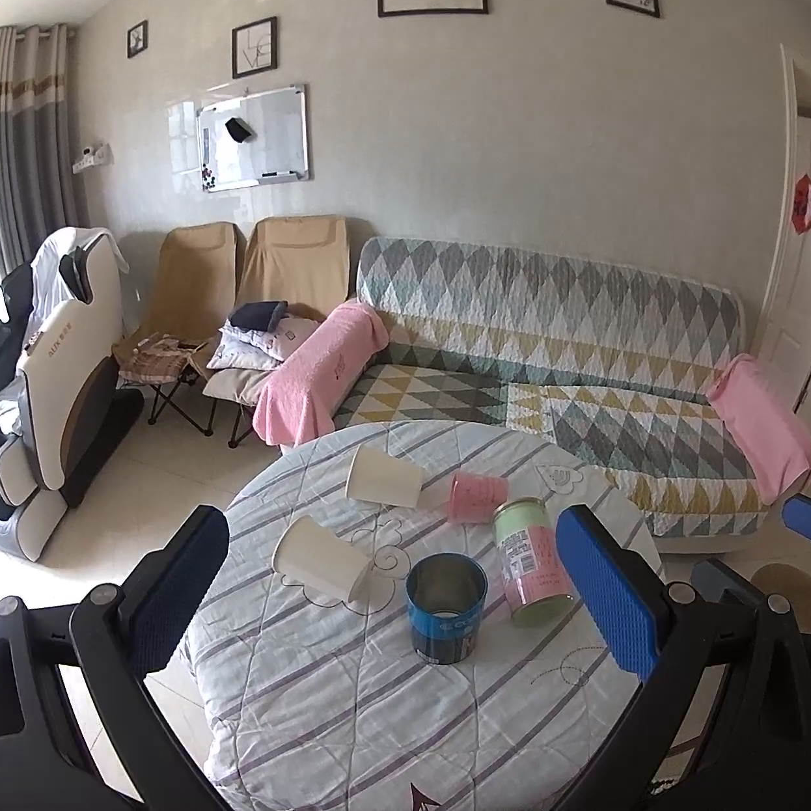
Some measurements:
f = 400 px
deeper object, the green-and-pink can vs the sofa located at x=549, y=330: sofa
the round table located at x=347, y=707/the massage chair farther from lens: massage chair
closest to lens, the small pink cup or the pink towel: small pink cup
